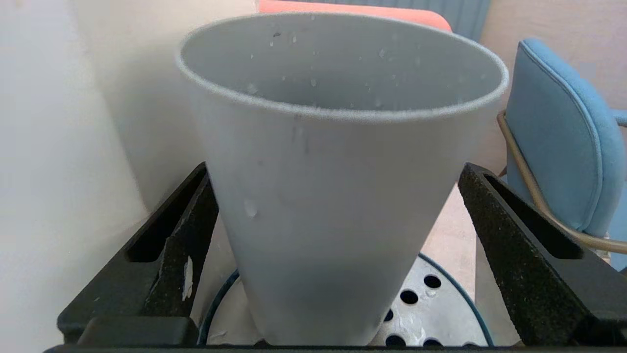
Tell me which of the point at column 577, row 104 and the point at column 446, row 247 is more distant from the lens.
point at column 577, row 104
Does the point at column 485, row 35 fall at a range of less than 600 millimeters from the camera?
no
Please tell me the depth of the point at column 463, row 234 as seen from the camera. Answer in millimetres.
266
what depth is the point at column 307, row 82 at
Answer in millimetres.
119
Compute the depth of the point at column 496, row 42 in camera coordinates. Answer in millimetres.
896
Camera-to-point at column 436, row 241 range? Answer in millimetres.
262
Tell me the distance between the point at column 577, row 104 and the point at column 485, row 35. Answer in millimetres.
451
